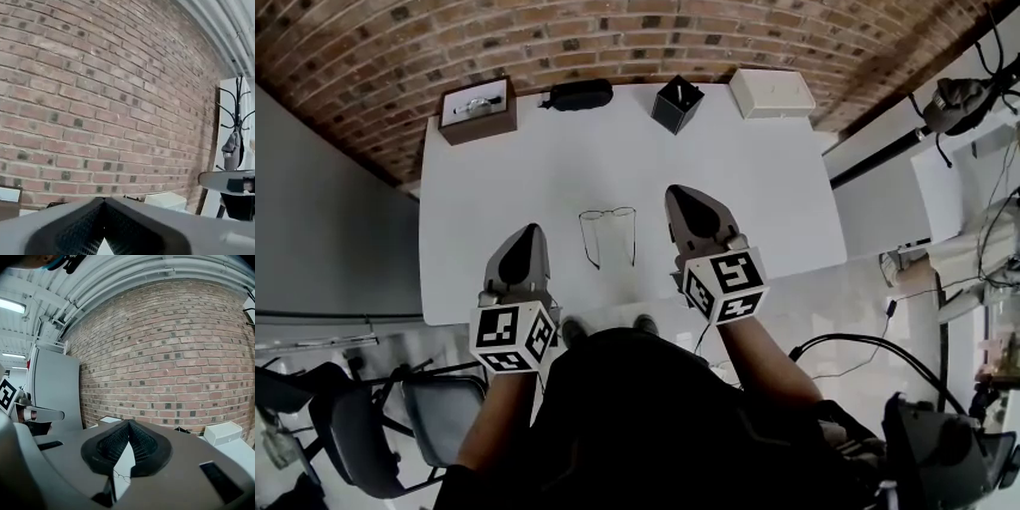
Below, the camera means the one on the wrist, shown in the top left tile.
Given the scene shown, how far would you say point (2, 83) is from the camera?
37.1cm

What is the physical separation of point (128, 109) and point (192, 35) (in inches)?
44.52

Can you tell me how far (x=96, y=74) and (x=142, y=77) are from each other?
283 millimetres

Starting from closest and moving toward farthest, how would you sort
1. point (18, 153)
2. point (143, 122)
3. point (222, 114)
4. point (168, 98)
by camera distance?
point (18, 153)
point (143, 122)
point (168, 98)
point (222, 114)

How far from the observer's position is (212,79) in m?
1.390

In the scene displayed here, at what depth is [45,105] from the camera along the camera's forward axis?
18.64 inches

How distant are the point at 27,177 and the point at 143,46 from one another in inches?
36.06

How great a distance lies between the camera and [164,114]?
882mm

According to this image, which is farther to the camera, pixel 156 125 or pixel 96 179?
pixel 156 125

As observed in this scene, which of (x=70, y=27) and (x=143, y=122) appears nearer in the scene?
(x=70, y=27)

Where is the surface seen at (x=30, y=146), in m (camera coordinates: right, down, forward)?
(-0.367, 0.072, 0.441)

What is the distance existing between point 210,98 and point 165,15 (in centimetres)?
89.5

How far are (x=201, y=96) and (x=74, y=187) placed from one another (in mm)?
1253

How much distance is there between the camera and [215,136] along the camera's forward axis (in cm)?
141.4

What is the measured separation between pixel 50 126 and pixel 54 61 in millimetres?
277

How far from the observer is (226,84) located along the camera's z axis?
53.07 inches

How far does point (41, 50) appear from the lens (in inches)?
17.83

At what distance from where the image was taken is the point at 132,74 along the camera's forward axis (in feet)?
2.384

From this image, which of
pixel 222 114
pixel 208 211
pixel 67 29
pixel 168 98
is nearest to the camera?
pixel 67 29

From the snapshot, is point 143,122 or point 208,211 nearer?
point 143,122

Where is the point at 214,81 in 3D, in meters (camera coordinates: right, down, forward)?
(0.980, -0.507, 1.418)

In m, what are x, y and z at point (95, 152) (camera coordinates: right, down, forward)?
(-0.145, 0.115, 0.605)

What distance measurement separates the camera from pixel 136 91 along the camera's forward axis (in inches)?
29.33
